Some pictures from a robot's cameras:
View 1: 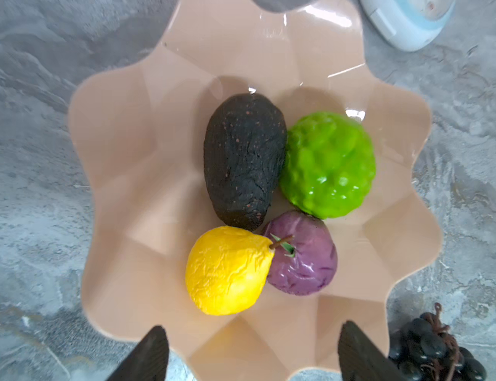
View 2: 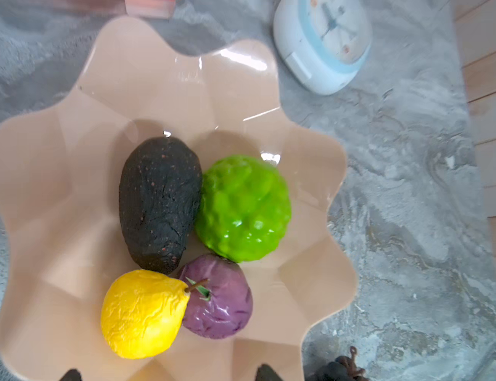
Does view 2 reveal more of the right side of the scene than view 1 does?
yes
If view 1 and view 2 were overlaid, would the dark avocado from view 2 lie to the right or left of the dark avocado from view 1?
left
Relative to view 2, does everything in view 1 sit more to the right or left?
right
